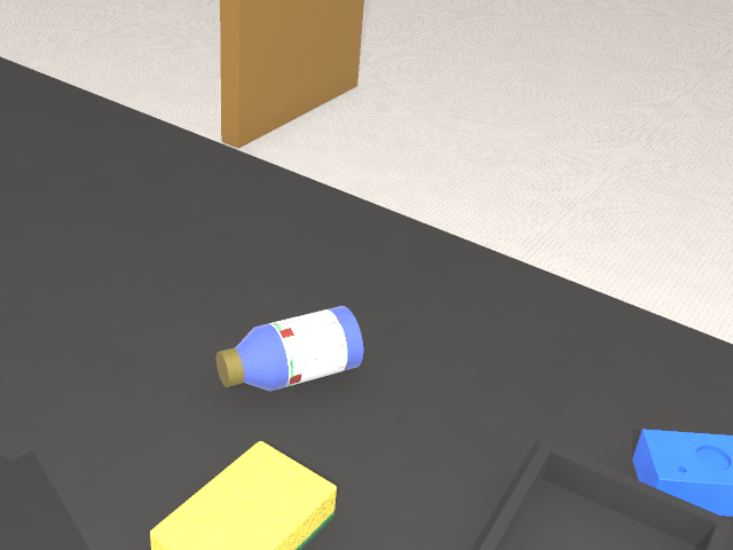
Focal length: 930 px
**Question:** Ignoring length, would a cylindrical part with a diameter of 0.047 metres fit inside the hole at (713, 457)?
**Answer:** nope

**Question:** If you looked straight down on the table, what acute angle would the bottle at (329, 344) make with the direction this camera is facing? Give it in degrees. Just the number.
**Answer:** 59

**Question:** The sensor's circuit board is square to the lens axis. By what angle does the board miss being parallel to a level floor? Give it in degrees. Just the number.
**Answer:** 56

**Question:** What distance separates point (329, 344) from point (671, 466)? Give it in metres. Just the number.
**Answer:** 0.283

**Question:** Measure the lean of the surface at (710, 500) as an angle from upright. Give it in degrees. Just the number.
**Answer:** 0

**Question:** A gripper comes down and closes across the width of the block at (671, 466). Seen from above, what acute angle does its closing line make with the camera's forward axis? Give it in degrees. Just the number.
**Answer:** 1

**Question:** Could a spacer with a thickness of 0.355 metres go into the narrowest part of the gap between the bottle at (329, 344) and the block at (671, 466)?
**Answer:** nope

